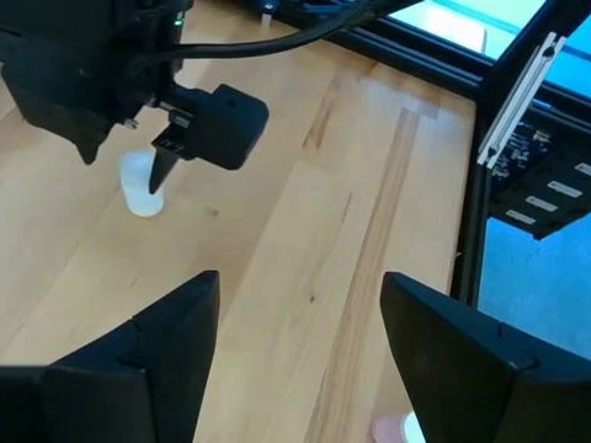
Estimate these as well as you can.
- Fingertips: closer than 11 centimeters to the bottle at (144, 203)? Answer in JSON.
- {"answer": false}
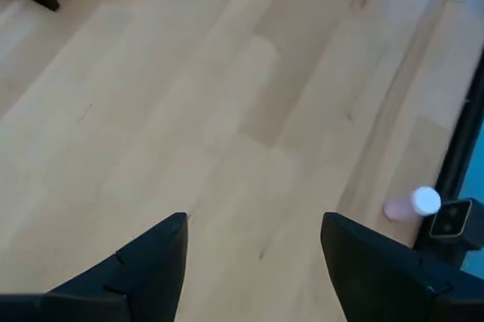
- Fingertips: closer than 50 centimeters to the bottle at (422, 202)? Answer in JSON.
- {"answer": true}
